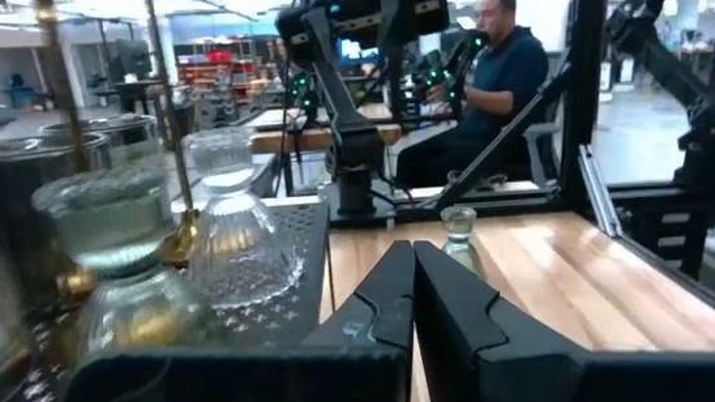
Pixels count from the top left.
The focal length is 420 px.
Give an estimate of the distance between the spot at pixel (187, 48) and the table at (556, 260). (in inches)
~134 inches
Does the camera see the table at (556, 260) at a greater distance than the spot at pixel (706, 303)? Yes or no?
yes
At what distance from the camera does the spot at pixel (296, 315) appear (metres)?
~0.23 metres
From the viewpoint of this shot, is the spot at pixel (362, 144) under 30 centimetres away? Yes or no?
no
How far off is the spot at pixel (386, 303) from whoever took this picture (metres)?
~0.07 metres
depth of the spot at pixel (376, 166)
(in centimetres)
~68 centimetres
